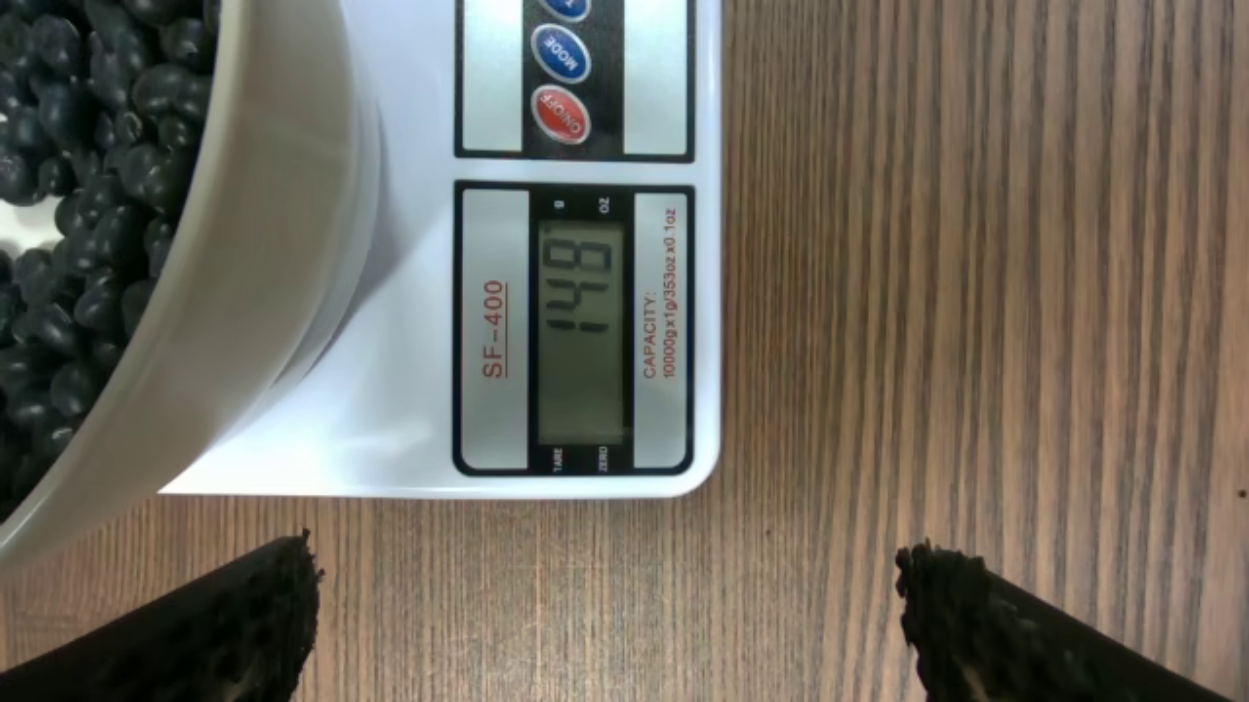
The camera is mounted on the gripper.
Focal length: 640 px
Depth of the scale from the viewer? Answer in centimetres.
14.6 cm.
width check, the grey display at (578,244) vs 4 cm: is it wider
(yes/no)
No.
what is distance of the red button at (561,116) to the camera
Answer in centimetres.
14.7 cm.
